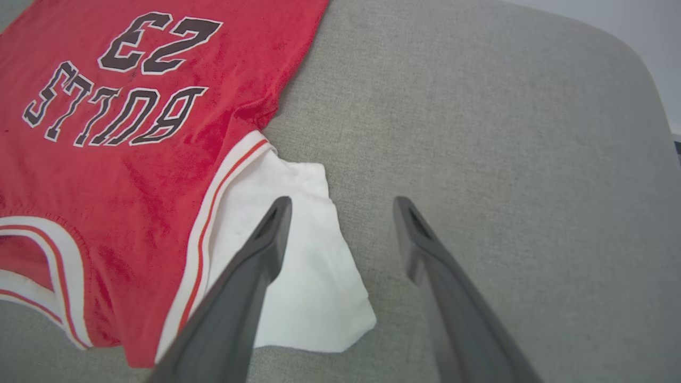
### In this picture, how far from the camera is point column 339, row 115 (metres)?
Somewhere near 0.215m.

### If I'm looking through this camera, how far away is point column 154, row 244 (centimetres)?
The depth is 17.5cm.

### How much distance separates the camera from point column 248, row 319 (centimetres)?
Its depth is about 6.6cm.

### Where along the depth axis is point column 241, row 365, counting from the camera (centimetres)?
Approximately 6.2cm.

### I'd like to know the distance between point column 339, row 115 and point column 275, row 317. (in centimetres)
roughly 15.8cm

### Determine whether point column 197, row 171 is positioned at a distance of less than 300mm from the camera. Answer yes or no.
yes

